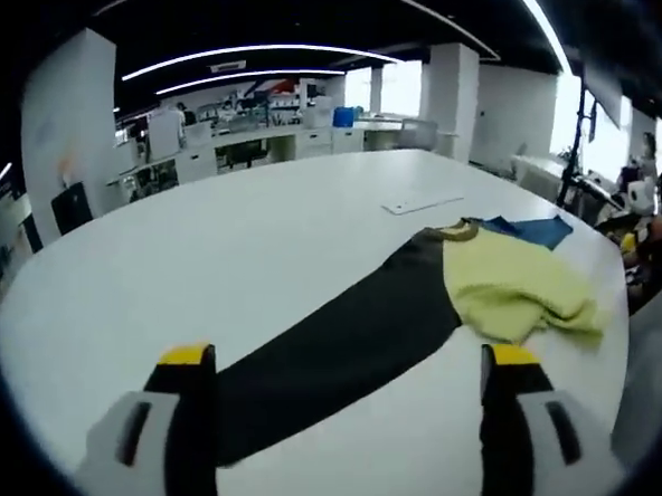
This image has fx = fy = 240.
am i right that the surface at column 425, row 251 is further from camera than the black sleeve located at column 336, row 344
Yes

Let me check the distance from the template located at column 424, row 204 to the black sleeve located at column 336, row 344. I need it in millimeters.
422 mm

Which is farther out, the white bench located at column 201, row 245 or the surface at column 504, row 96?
The surface at column 504, row 96

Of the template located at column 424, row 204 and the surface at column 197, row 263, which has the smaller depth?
The surface at column 197, row 263

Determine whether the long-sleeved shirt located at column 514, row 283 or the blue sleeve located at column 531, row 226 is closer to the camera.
The long-sleeved shirt

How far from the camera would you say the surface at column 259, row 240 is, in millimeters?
408 mm

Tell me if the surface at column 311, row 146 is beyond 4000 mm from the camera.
No

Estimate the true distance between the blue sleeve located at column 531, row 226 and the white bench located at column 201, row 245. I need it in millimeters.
768 mm

